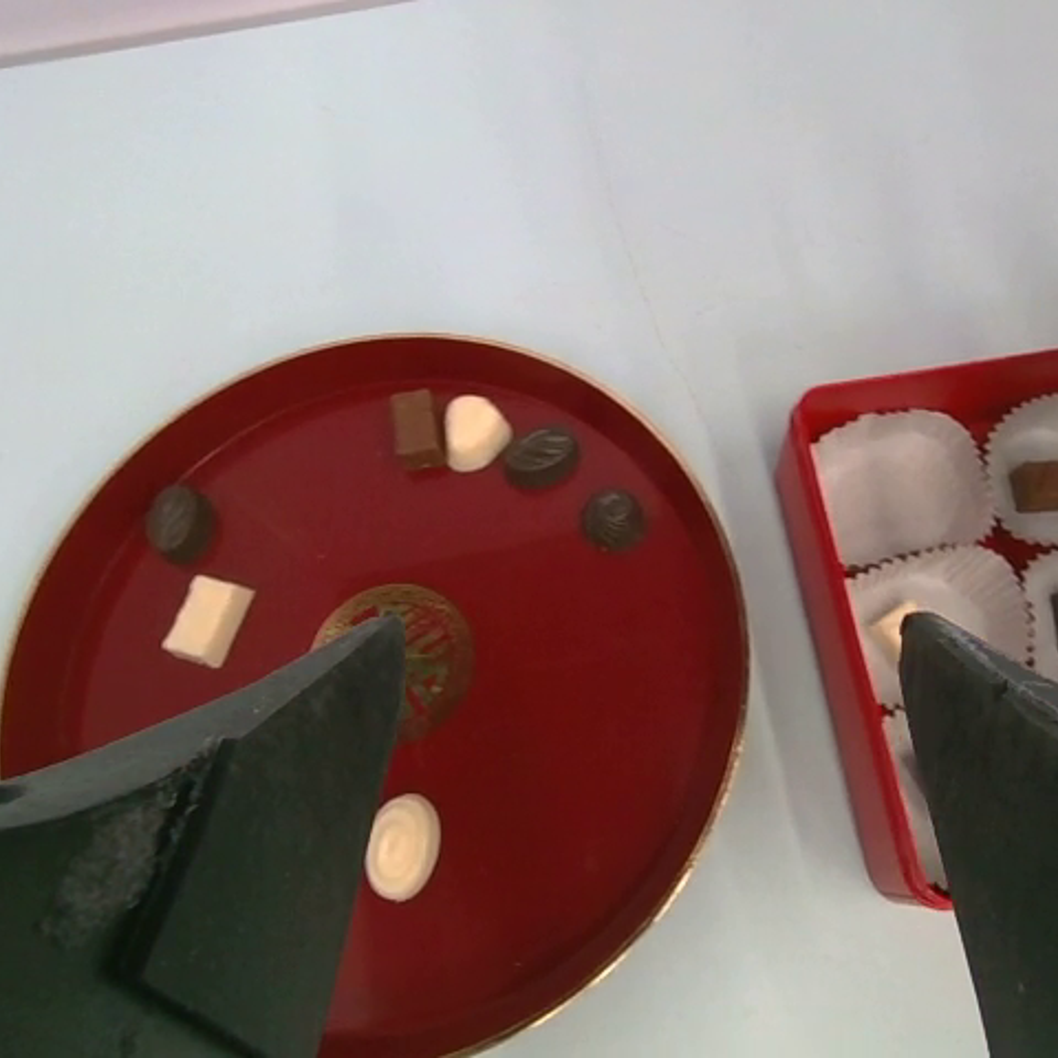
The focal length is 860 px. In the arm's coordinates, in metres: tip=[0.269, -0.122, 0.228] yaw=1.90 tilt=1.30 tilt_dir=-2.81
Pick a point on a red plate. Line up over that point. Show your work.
Red plate: at (576, 770)
Spot straight below the gripper: (661, 796)
Gap right in the picture ≈ -0.034 m
Gap up in the picture ≈ 0.011 m
Picture right, in the arm's axes = (cos(yaw), sin(yaw)) = (cos(1.90), sin(1.90)) = (-0.323, 0.946)
Picture up, in the arm's axes = (-sin(yaw), cos(yaw)) = (-0.946, -0.323)
Move = gap right · picture right + gap up · picture up = -0.034 · (-0.323, 0.946) + 0.011 · (-0.946, -0.323) = (0.001, -0.036) m
New position = tip + move = (0.269, -0.122) + (0.001, -0.036) = (0.270, -0.158) m
Distance to move = √(0.001² + (-0.036)²) = 0.036 m
Lined up to begin with (within 0.02 m)? 0.036 ≥ 0.02, so no
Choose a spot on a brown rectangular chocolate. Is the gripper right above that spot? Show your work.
Brown rectangular chocolate: at (1052, 483)
Spot straight below the gripper: (661, 796)
Gap right in the picture ≈ 0.175 m
Gap up in the picture ≈ 0.131 m
Picture right, in the arm's axes = (cos(yaw), sin(yaw)) = (cos(1.90), sin(1.90)) = (-0.323, 0.946)
Picture up, in the arm's axes = (-sin(yaw), cos(yaw)) = (-0.946, -0.323)
Move = gap right · picture right + gap up · picture up = 0.175 · (-0.323, 0.946) + 0.131 · (-0.946, -0.323) = (-0.180, 0.123) m
New position = tip + move = (0.269, -0.122) + (-0.180, 0.123) = (0.089, 0.001) m
Distance to move = √((-0.180)² + 0.123²) = 0.218 m
Lined up (within 0.02 m)? 0.218 ≥ 0.02, so no
